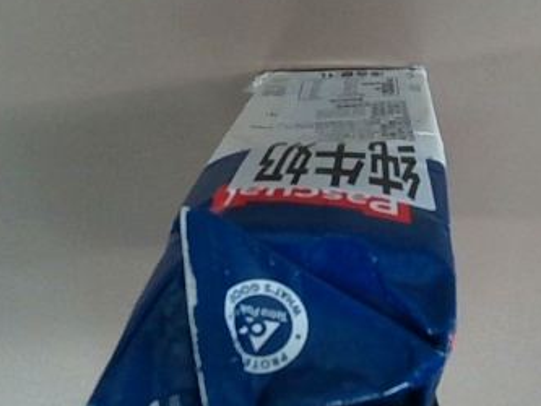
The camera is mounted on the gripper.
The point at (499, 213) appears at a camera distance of 305 mm.
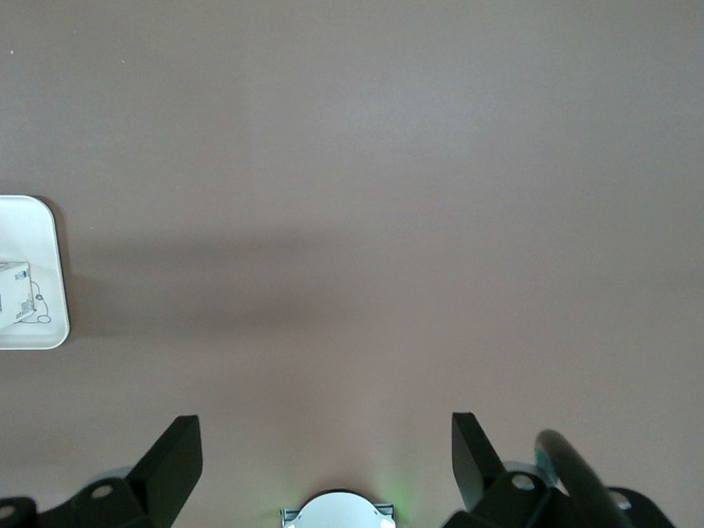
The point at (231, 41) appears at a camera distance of 540 mm.
